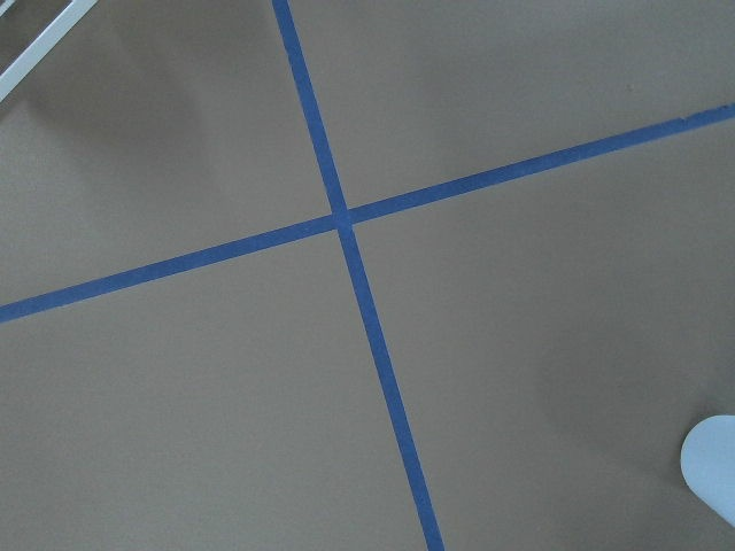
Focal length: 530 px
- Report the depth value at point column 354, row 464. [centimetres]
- 33.9 cm
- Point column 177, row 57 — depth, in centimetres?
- 34.0 cm
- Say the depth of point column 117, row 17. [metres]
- 0.340 m
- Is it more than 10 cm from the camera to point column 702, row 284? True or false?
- True
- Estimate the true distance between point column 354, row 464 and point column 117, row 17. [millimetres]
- 322 mm
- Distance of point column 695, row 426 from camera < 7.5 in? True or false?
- False
